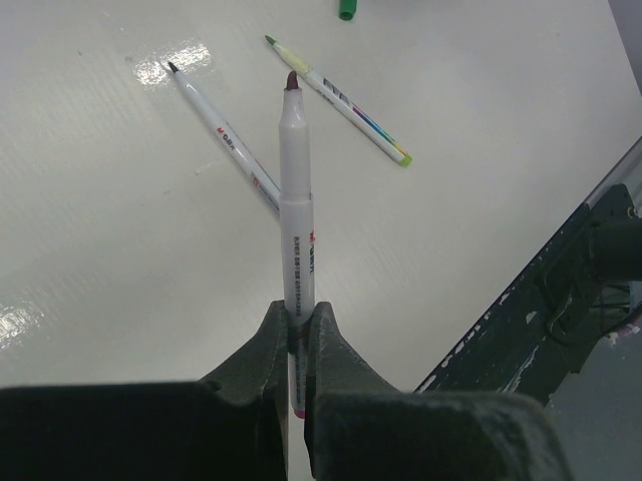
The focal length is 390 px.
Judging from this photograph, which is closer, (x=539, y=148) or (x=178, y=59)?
(x=178, y=59)

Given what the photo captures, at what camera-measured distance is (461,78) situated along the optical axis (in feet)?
1.130

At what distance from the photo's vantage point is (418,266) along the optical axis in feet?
1.002

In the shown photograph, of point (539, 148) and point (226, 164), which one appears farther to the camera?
point (539, 148)

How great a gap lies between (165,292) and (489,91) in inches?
12.94

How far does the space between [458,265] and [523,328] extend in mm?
96

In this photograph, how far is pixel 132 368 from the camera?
20.5cm

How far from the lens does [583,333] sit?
0.394 metres

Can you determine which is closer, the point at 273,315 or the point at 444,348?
the point at 273,315

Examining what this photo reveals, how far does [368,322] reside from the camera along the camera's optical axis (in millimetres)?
279

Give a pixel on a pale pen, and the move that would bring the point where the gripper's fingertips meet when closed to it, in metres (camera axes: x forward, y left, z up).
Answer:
(296, 200), offset (-0.040, 0.000, 0.037)

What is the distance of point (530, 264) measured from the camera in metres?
0.375

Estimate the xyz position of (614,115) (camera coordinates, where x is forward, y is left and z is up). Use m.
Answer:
(0.475, -0.355, 0.158)

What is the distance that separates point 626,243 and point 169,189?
407mm

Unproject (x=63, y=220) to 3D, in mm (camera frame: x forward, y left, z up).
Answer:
(194, 132, 12)

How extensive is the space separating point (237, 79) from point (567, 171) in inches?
14.20

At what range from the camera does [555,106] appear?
16.27 inches

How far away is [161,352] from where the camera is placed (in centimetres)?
21.2
